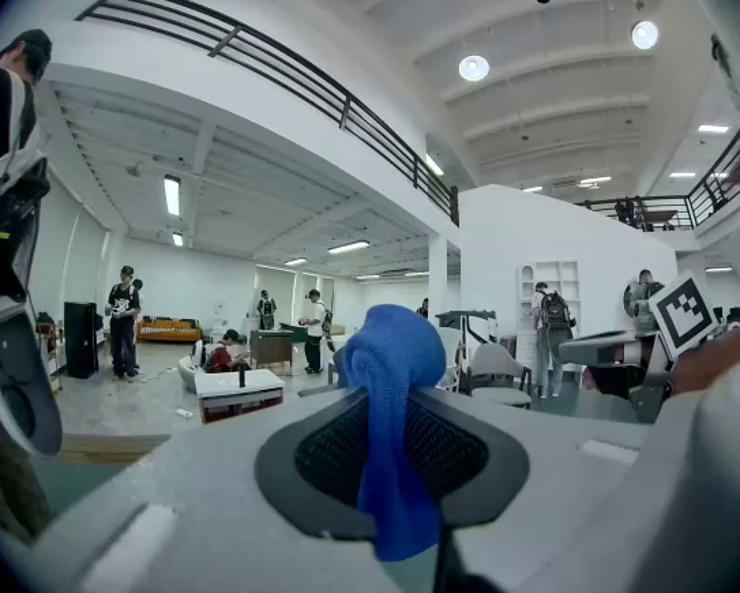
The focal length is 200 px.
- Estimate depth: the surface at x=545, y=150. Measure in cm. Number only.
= 409.1
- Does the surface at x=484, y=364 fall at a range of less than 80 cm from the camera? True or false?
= false
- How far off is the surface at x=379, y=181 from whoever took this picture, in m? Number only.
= 2.121
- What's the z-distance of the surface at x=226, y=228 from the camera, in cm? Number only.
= 383.5
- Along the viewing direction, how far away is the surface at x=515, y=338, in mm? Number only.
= 2827
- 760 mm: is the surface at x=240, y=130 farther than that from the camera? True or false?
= true
